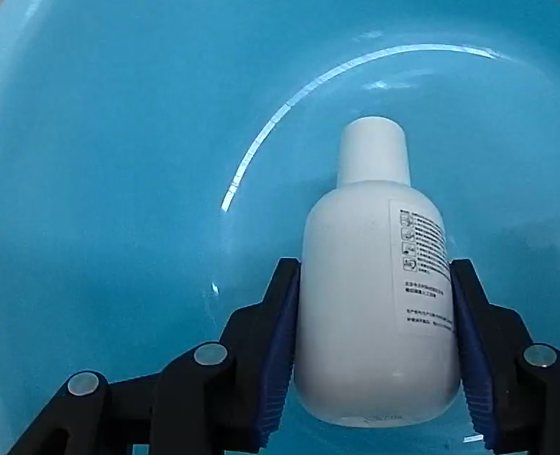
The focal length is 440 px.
The camera sees the white bottle at (376, 305) at a depth of 9 centimetres.
Relative to the camera, the large blue basin at (124, 103) sits at a depth of 14 centimetres.
A string stretched from the white bottle at (376, 305) to the large blue basin at (124, 103) would measure 10 centimetres.
Seen from the camera, the spot at (418, 188) lies at a depth of 19 centimetres.
Comparing the spot at (361, 103) with the spot at (456, 272), the nearer to the camera is the spot at (456, 272).
Out of the spot at (384, 393) and the spot at (158, 168), the one further from the camera is the spot at (158, 168).
Between the spot at (134, 245) and the spot at (300, 119), the one more in the foreground is the spot at (134, 245).
